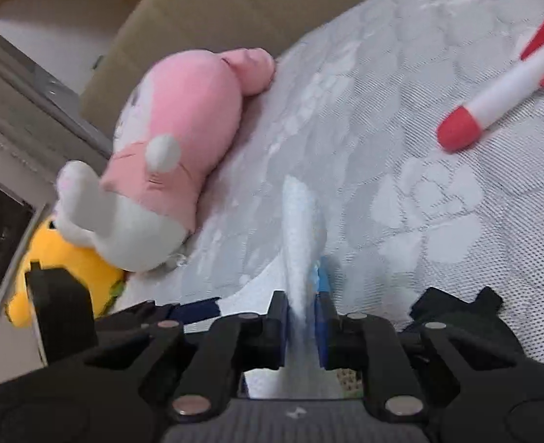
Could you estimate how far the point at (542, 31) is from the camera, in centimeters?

21.1 centimeters

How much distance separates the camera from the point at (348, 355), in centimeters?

9.1 centimeters

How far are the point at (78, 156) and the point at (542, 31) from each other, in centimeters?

199.5 centimeters

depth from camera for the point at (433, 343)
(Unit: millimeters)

76 millimeters

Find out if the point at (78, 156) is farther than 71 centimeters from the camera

yes

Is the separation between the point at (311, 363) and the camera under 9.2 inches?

yes

